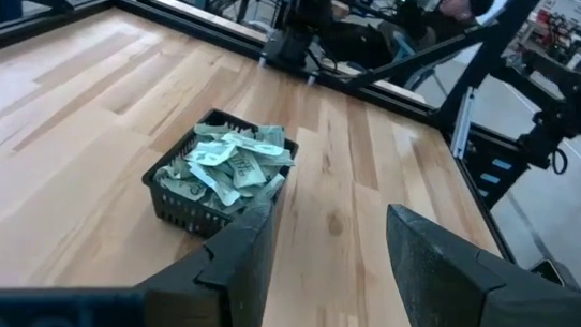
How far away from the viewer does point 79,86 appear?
0.46 m

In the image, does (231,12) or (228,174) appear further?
(231,12)

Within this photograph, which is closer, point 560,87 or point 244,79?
point 244,79

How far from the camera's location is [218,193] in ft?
1.01

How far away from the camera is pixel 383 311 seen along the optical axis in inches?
13.20

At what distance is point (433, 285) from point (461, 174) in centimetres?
61.4

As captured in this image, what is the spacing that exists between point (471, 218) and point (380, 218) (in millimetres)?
173

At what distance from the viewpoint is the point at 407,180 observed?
0.55m

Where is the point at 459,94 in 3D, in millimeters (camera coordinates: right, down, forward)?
(362, -147, 728)

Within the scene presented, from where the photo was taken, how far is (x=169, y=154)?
32.8 cm

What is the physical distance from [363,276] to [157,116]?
0.33 metres

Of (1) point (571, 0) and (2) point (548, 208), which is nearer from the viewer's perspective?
(2) point (548, 208)

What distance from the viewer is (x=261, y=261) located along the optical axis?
3.66 inches

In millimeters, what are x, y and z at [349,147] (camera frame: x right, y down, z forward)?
(98, -26, 567)

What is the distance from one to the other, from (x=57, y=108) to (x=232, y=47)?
38.7 cm

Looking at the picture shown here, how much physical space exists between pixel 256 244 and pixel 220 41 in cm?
70.0

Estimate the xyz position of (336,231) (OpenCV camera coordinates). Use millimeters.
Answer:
(53, 79, 403)

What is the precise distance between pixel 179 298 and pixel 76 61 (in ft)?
1.84

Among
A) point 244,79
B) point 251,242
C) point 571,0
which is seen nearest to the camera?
point 251,242

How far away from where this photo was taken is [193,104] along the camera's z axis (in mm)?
516

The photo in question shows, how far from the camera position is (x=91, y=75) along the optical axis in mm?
488

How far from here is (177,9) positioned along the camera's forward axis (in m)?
0.77

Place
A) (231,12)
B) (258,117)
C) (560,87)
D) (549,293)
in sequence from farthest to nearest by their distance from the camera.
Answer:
(231,12) > (560,87) > (258,117) > (549,293)
